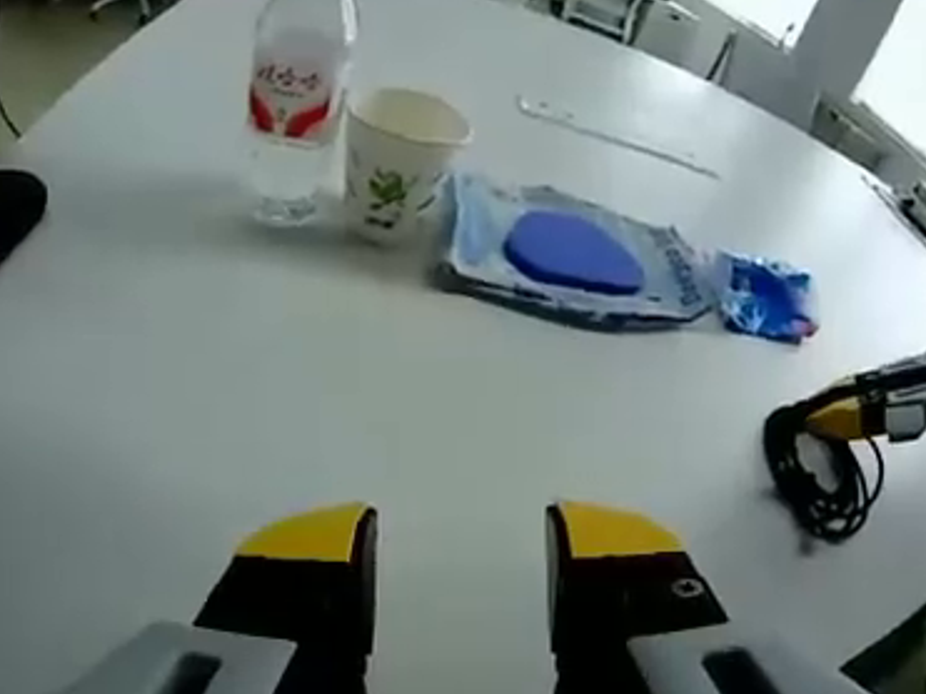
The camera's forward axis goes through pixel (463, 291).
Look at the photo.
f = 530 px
With the camera at the origin and axes x forward, y left, z up, what are the coordinates of the paper cup in inches?
Answer: (11.0, 1.3, 2.4)
so where's the thin pale strip relative to the camera? x, y, z please, in inches, axes x forward, y left, z up.
Answer: (23.2, -6.6, 6.6)
With axes x forward, y left, z up, give the vector in inches that goes from the camera to the blue tissue pack.
Answer: (16.6, -10.7, -0.6)
What is the camera-relative position of the blue disc, in inches, with the axes x forward, y left, z up?
Answer: (14.3, -3.2, 0.7)
